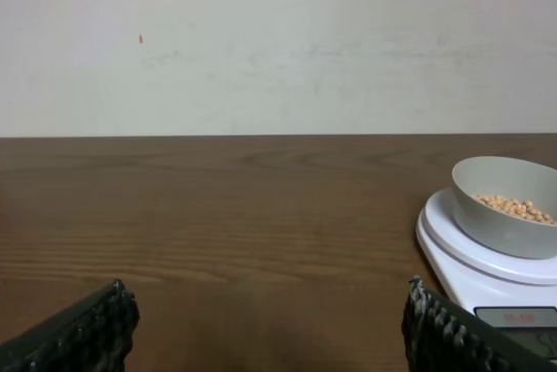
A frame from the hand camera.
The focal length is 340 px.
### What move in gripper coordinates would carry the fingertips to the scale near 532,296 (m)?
You'd move 0.212 m right, 0.128 m down and 0.134 m forward.

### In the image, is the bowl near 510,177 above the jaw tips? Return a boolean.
True.

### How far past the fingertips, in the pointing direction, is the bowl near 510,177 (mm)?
Still 246 mm.

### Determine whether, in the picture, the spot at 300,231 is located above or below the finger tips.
The spot at 300,231 appears above the finger tips in the picture.

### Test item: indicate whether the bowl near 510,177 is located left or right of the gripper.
Pretty sure it's right.

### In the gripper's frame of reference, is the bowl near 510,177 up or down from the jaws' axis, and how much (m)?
The TCP, moving up or down in the gripper's frame to center on the bowl near 510,177, needs to go 0.072 m down.

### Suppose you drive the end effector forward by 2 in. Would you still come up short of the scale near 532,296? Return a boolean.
true

